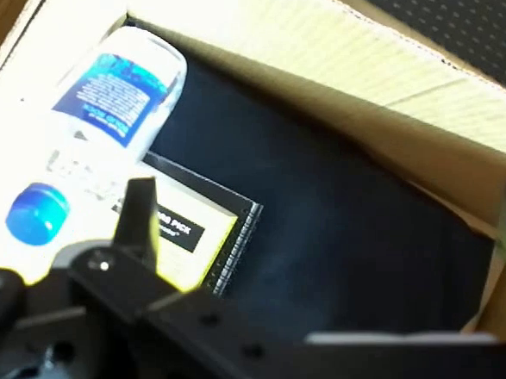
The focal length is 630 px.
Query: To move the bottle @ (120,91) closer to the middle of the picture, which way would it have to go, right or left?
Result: Right.
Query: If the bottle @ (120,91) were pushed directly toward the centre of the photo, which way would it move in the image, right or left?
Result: Right.
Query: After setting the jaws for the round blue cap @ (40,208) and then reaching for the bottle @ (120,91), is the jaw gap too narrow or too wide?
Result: Too narrow.
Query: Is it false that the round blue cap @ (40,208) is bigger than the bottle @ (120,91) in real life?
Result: Yes.
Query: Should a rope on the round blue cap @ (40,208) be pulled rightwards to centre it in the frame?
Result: Yes.
